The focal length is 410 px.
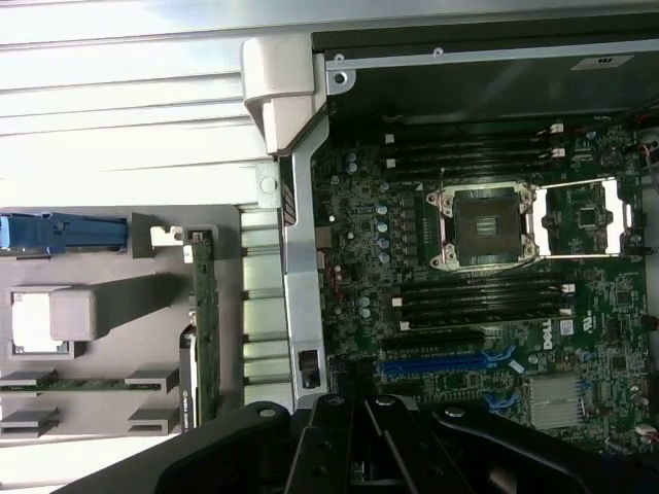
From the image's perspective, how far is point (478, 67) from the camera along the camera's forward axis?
214mm

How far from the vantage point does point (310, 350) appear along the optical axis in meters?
0.204

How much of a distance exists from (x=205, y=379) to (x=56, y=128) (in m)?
0.268

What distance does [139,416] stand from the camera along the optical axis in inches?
13.78

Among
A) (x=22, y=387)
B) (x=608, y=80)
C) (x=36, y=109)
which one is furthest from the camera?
(x=36, y=109)

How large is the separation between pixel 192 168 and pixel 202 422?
216mm

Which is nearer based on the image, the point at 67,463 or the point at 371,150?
the point at 371,150

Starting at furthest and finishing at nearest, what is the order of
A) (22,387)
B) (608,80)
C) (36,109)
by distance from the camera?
(36,109) → (22,387) → (608,80)

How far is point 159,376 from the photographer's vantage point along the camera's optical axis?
1.146 feet

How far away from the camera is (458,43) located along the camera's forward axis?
201mm

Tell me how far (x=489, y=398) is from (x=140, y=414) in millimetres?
307

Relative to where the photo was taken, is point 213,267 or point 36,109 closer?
point 213,267

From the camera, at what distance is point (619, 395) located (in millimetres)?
360

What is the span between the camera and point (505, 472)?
0.295ft

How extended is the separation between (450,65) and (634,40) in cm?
9.8

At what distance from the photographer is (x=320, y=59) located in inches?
7.89

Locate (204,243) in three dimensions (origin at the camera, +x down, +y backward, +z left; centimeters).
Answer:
(-0.6, -30.5, 9.3)

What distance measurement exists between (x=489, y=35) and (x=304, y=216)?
0.131 metres

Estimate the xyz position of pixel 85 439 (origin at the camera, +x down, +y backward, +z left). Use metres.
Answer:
(0.175, -0.373, 0.226)

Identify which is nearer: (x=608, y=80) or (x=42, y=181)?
(x=608, y=80)

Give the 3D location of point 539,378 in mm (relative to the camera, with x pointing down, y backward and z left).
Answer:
(112, -355, -186)

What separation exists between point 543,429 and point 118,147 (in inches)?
18.03

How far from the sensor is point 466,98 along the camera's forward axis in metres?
0.285
